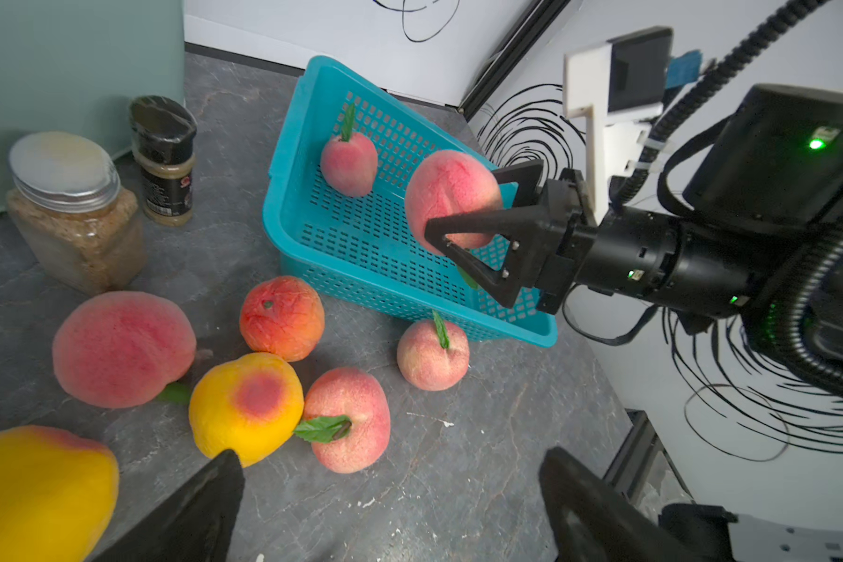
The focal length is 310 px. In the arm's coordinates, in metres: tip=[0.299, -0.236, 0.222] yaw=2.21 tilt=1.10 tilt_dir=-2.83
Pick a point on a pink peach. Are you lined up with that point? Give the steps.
Pink peach: pixel (451, 186)
Going straight down, the gripper lands at: (250, 476)
Offset right in the picture ≈ 0.060 m
Offset up in the picture ≈ 0.158 m
Picture right, in the arm's axes = (cos(yaw), sin(yaw)) = (cos(2.21), sin(2.21)) = (-0.597, 0.803)
Picture up, in the arm's axes = (-sin(yaw), cos(yaw)) = (-0.803, -0.597)
Move = offset right × picture right + offset up × picture up = 0.060 × (-0.597, 0.803) + 0.158 × (-0.803, -0.597) = (-0.163, -0.046) m
New position = tip + move = (0.299, -0.236) + (-0.163, -0.046) = (0.136, -0.282) m
Distance to move = √((-0.163)² + (-0.046)²) = 0.169 m
Lined up (within 0.02 m)? 0.169 ≥ 0.02, so no
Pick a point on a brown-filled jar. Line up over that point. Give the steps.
Brown-filled jar: pixel (164, 123)
Going straight down, the gripper lands at: (250, 476)
Offset right in the picture ≈ -0.120 m
Offset up in the picture ≈ 0.200 m
Picture right, in the arm's axes = (cos(yaw), sin(yaw)) = (cos(2.21), sin(2.21)) = (-0.597, 0.803)
Picture up, in the arm's axes = (-sin(yaw), cos(yaw)) = (-0.803, -0.597)
Move = offset right × picture right + offset up × picture up = -0.120 × (-0.597, 0.803) + 0.200 × (-0.803, -0.597) = (-0.089, -0.216) m
New position = tip + move = (0.299, -0.236) + (-0.089, -0.216) = (0.210, -0.452) m
Distance to move = √((-0.089)² + (-0.216)²) = 0.234 m
Lined up to begin with (within 0.02 m)? 0.234 ≥ 0.02, so no
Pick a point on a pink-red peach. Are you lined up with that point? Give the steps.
Pink-red peach: pixel (432, 367)
Going straight down, the gripper lands at: (250, 476)
Offset right in the picture ≈ 0.146 m
Offset up in the picture ≈ 0.089 m
Picture right, in the arm's axes = (cos(yaw), sin(yaw)) = (cos(2.21), sin(2.21)) = (-0.597, 0.803)
Picture up, in the arm's axes = (-sin(yaw), cos(yaw)) = (-0.803, -0.597)
Move = offset right × picture right + offset up × picture up = 0.146 × (-0.597, 0.803) + 0.089 × (-0.803, -0.597) = (-0.159, 0.064) m
New position = tip + move = (0.299, -0.236) + (-0.159, 0.064) = (0.140, -0.172) m
Distance to move = √((-0.159)² + 0.064²) = 0.171 m
Lined up (within 0.02 m)? 0.171 ≥ 0.02, so no
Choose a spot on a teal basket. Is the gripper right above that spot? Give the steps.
Teal basket: pixel (344, 242)
Going straight down, the gripper lands at: (250, 476)
Offset right in the picture ≈ 0.062 m
Offset up in the picture ≈ 0.241 m
Picture right, in the arm's axes = (cos(yaw), sin(yaw)) = (cos(2.21), sin(2.21)) = (-0.597, 0.803)
Picture up, in the arm's axes = (-sin(yaw), cos(yaw)) = (-0.803, -0.597)
Move = offset right × picture right + offset up × picture up = 0.062 × (-0.597, 0.803) + 0.241 × (-0.803, -0.597) = (-0.231, -0.094) m
New position = tip + move = (0.299, -0.236) + (-0.231, -0.094) = (0.068, -0.330) m
Distance to move = √((-0.231)² + (-0.094)²) = 0.249 m
Lined up (within 0.02 m)? 0.249 ≥ 0.02, so no
